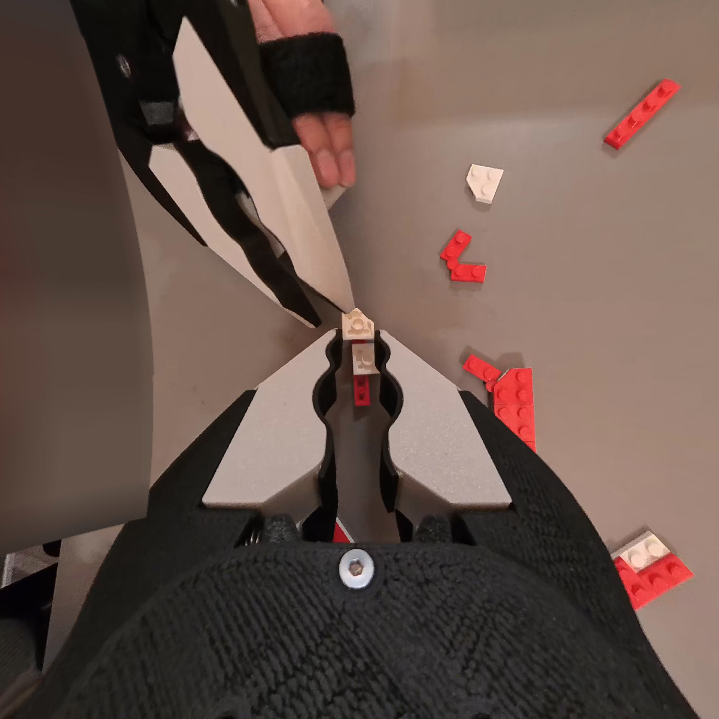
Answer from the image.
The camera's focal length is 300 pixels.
Looking at this photo, what's the depth of the white wedge at x=484, y=182?
Answer: 0.152 m
Looking at this photo, what's the depth of the point at x=495, y=677?
Answer: 0.039 m
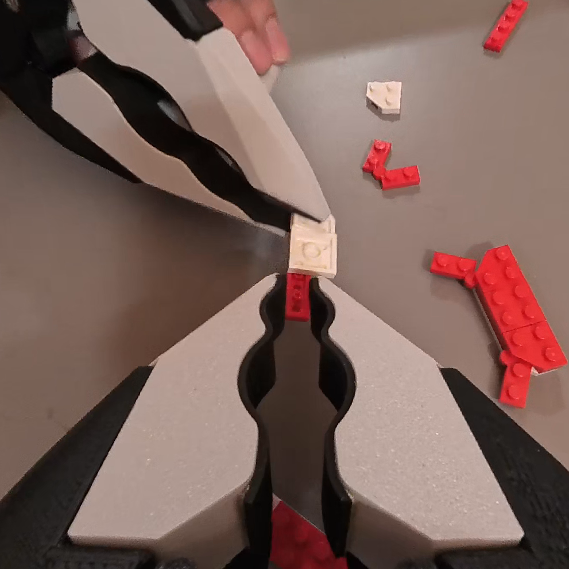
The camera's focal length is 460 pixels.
Looking at this photo, what's the depth of the point at x=340, y=349?
Answer: 0.100 m
Looking at this photo, what's the depth of the grey table at x=524, y=139?
Answer: 0.202 m
